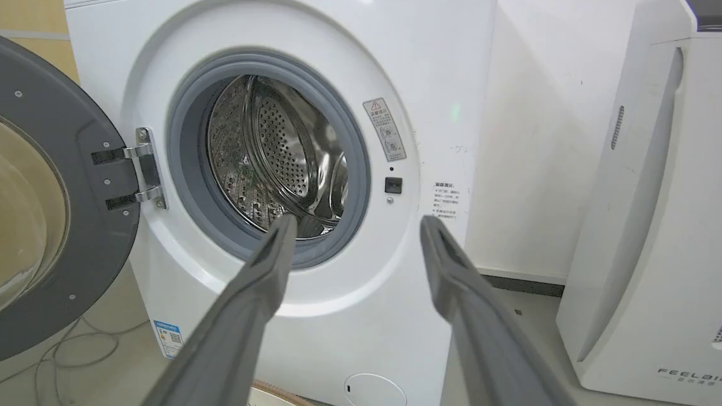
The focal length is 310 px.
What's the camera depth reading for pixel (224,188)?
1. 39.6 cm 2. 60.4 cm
2
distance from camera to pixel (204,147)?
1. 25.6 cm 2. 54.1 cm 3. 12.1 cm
2
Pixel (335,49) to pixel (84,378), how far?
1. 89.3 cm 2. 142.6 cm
1
